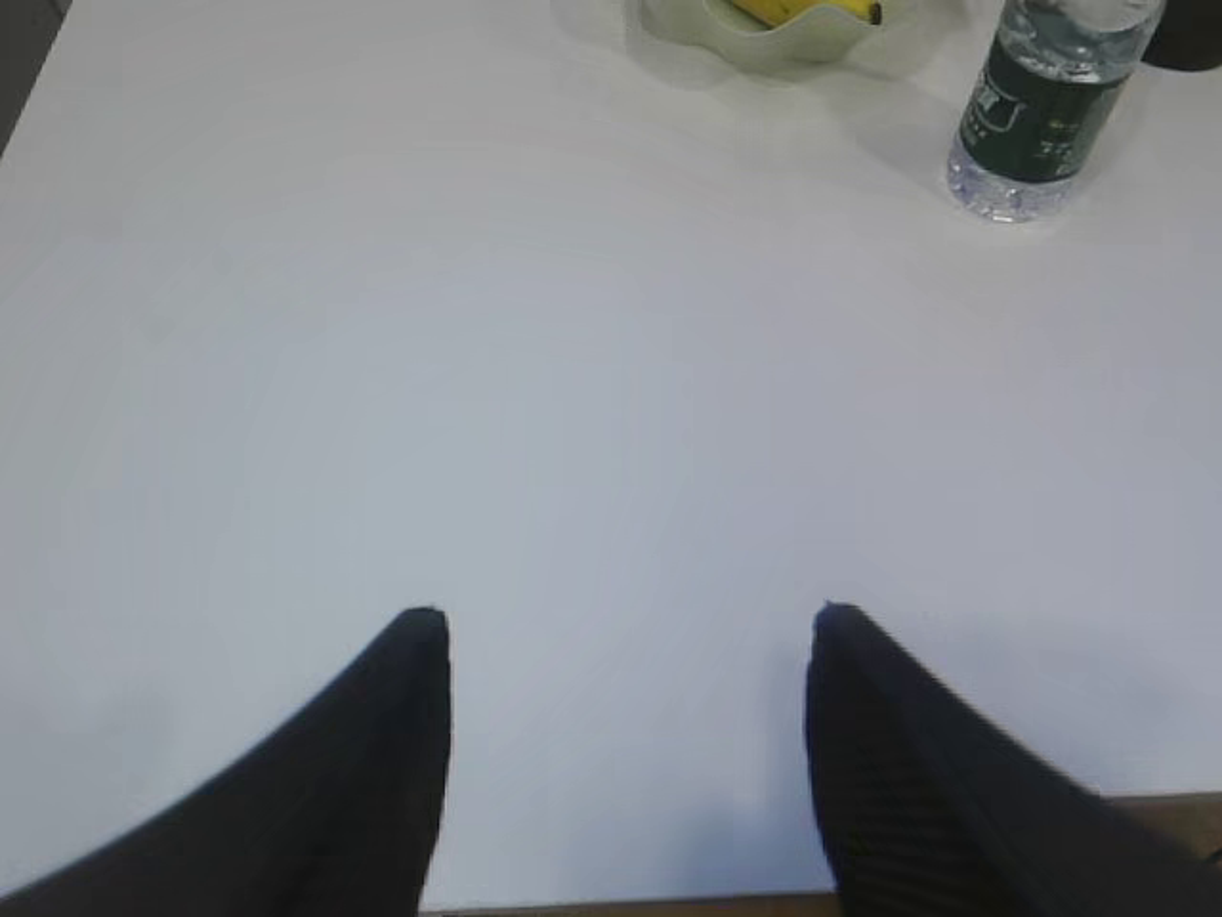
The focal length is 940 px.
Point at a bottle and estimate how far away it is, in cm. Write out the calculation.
Pixel: (1045, 106)
Edges: (979, 73), (1108, 121)
Apparent size = √((1108 − 979)² + (121 − 73)²) = 138 px
Real size ≈ 5.8 cm
Depth = focal length × real size ÷ apparent size = 940 × 5.8 ÷ 138 = 39.5 cm
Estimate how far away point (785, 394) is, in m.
0.400
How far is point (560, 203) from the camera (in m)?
0.459
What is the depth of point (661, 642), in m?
0.341
